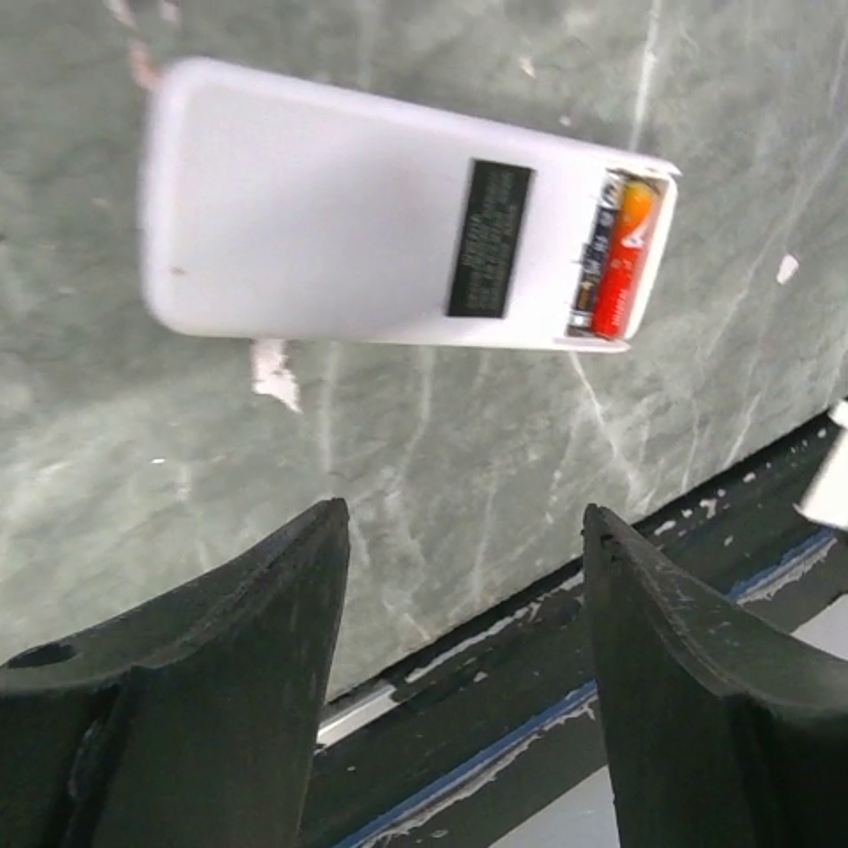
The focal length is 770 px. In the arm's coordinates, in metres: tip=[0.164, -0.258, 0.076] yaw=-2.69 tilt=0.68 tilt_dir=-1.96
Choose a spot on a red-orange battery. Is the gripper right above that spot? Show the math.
Red-orange battery: at (638, 198)
Spot straight below the gripper: (342, 398)
Error right in the image ≈ 0.079 m
Error up in the image ≈ 0.048 m
Image right, in the arm's axes = (cos(yaw), sin(yaw)) = (cos(-2.69), sin(-2.69)) = (-0.900, -0.436)
Image up, in the arm's axes = (-sin(yaw), cos(yaw)) = (0.436, -0.900)
Move = error right * image right + error up * image up = 0.079 * (-0.900, -0.436) + 0.048 * (0.436, -0.900) = (-0.050, -0.078) m
New position = tip + move = (0.164, -0.258) + (-0.050, -0.078) = (0.114, -0.336) m
Distance to move = sqrt((-0.050)^2 + (-0.078)^2) = 0.093 m
Lined up (within 0.02 m)? 0.093 >= 0.02, so no
